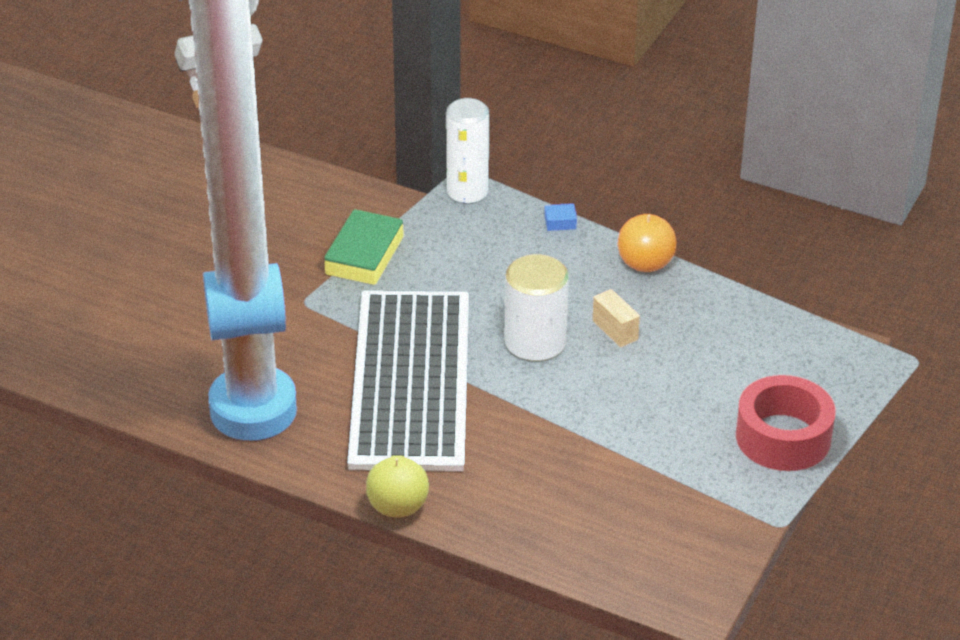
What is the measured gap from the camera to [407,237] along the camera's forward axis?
9.400 feet

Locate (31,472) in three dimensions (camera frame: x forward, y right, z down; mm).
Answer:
(3618, -720, 245)

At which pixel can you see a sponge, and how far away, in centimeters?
[364,247], 280.4 centimeters

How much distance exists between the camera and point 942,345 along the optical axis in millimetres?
3862

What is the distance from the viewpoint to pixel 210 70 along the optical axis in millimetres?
2280

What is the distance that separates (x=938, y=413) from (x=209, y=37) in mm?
1854

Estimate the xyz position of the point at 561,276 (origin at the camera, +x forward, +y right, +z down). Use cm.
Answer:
(263.4, 9.5, -5.1)

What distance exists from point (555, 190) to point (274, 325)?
175.7 cm

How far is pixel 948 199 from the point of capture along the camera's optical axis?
4.174 metres

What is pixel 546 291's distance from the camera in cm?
261.6

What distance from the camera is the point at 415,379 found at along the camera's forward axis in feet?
8.648

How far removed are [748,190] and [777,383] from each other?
1.643 meters

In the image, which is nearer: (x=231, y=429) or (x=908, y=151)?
(x=231, y=429)

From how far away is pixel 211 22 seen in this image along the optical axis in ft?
7.353

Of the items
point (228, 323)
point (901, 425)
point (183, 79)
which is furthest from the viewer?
point (183, 79)

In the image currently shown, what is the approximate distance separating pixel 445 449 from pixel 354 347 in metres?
0.225

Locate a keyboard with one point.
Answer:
(410,380)

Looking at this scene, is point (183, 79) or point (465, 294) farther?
point (183, 79)

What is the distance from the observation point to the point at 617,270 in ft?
9.242
